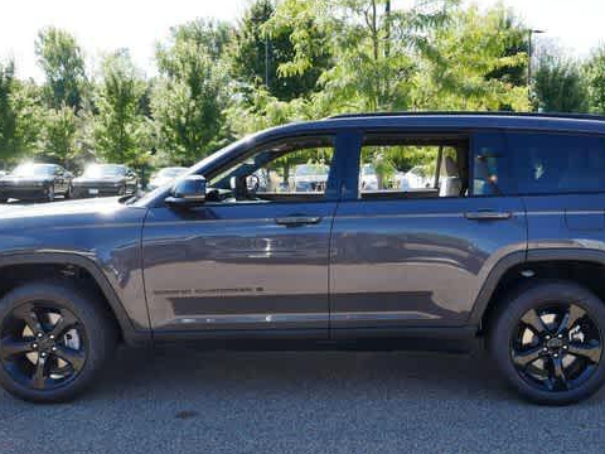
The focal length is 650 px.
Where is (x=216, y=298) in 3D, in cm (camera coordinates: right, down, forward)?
(-54, 44, 410)

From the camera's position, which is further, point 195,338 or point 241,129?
point 241,129

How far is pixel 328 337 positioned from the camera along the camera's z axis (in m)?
4.10

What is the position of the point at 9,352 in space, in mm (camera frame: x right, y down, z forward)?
(-1861, 797, 4252)

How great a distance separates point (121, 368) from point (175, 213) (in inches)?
60.6

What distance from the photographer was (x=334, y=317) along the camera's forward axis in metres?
4.08

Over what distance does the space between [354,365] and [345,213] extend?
1471 mm

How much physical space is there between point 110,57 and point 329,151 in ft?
102

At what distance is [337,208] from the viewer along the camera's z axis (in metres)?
4.06

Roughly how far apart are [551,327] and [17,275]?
3487mm

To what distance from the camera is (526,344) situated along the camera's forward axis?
411 centimetres

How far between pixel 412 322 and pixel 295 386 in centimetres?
100

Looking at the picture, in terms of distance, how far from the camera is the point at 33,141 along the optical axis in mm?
35049

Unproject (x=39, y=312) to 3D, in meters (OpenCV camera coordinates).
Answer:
(-1.70, 0.55, 4.31)

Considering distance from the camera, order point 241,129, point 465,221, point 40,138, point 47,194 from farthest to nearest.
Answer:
1. point 40,138
2. point 47,194
3. point 241,129
4. point 465,221

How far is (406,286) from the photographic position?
4020 mm

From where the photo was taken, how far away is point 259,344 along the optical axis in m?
4.15

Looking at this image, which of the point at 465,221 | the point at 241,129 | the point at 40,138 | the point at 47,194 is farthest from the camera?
the point at 40,138

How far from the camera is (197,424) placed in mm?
3906

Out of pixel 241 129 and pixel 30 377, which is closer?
pixel 30 377

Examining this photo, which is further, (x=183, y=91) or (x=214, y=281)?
(x=183, y=91)

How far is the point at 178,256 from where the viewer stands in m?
4.08

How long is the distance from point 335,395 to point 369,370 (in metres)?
0.59
